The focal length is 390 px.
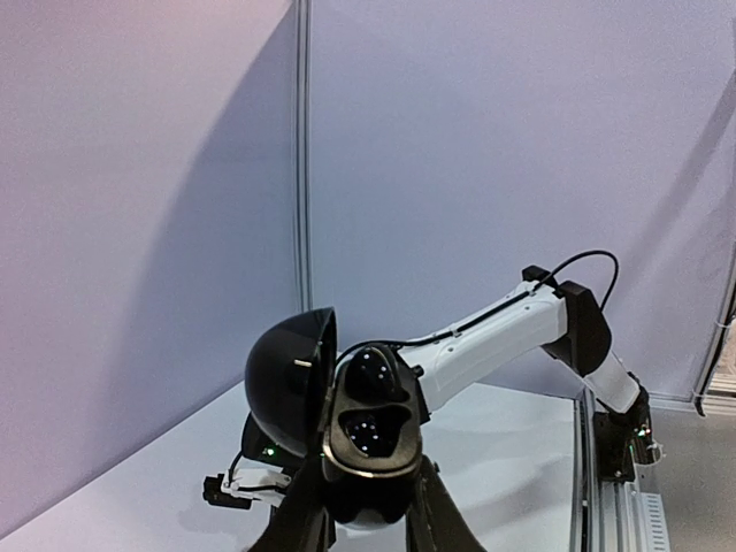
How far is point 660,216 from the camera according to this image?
0.634 metres

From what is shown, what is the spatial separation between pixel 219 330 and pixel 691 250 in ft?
3.296

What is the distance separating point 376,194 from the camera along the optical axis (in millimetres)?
899

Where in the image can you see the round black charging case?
(285, 385)

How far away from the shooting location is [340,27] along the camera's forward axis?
0.823 meters

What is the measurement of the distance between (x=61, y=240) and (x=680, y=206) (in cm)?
108.2

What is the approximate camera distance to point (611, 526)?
413 millimetres

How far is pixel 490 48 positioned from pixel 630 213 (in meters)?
0.444

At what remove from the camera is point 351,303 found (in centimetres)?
100.6

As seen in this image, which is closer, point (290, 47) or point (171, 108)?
point (171, 108)

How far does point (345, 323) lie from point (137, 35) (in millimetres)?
820

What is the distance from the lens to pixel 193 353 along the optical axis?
70.8 cm

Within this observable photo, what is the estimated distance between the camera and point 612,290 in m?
0.714

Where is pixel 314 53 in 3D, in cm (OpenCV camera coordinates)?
(-12.5, -53.9, 87.0)

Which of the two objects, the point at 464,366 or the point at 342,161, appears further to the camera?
the point at 342,161

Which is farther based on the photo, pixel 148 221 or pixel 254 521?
pixel 148 221

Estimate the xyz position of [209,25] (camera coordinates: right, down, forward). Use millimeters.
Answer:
(-295, -465, 607)

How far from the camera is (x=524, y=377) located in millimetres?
848
